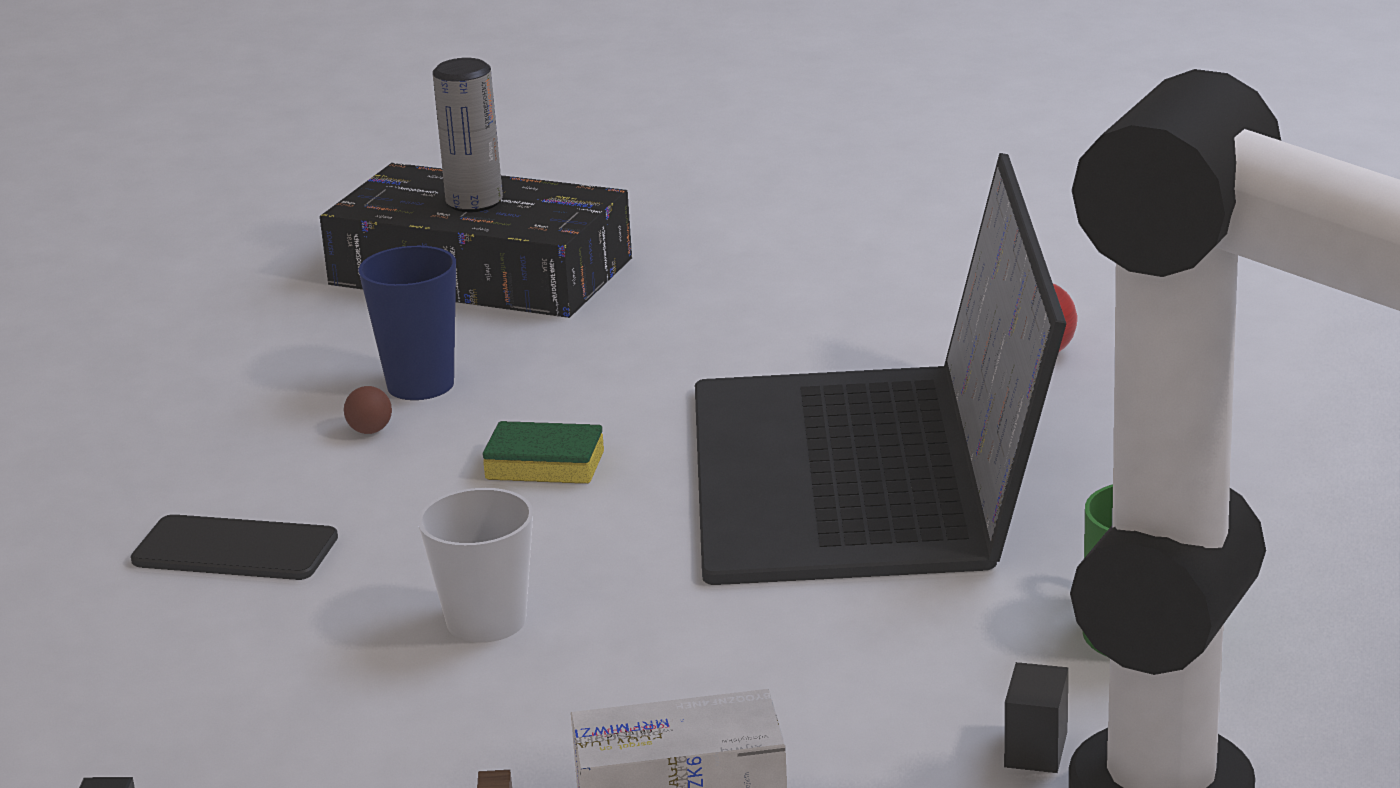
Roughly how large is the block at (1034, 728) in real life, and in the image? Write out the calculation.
Actual size ≈ 6.9 cm
Opposite edges: (1034, 770), (1036, 664)
Size in pixels = √((1036 − 1034)² + (770 − 664)²) = 106 px
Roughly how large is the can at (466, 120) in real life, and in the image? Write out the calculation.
Actual size ≈ 14.1 cm
Opposite edges: (460, 58), (475, 211)
Size in pixels = √((475 − 460)² + (211 − 58)²) = 154 px
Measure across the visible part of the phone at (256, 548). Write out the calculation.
Actual size ≈ 15.0 cm
Opposite edges: (142, 540), (327, 553)
Size in pixels = √((327 − 142)² + (553 − 540)²) = 185 px
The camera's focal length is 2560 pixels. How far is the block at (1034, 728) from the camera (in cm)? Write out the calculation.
Depth = focal length × actual size / size in pixels = 2560 × 6.9 / 106 = 166.6 cm
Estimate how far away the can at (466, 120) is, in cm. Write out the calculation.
Depth = focal length × actual size / size in pixels = 2560 × 14.1 / 154 = 234.4 cm
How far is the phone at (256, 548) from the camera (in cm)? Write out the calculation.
Depth = focal length × actual size / size in pixels = 2560 × 15.0 / 185 = 207.6 cm
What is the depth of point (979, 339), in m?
2.031
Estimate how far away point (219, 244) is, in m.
2.501
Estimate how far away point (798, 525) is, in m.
1.930
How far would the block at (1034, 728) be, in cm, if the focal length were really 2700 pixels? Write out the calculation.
Depth = focal length × actual size / size in pixels = 2700 × 6.9 / 106 = 175.8 cm
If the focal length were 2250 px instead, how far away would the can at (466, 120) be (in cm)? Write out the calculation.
Depth = focal length × actual size / size in pixels = 2250 × 14.1 / 154 = 206.0 cm
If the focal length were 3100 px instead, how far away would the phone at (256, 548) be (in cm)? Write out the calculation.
Depth = focal length × actual size / size in pixels = 3100 × 15.0 / 185 = 251.4 cm
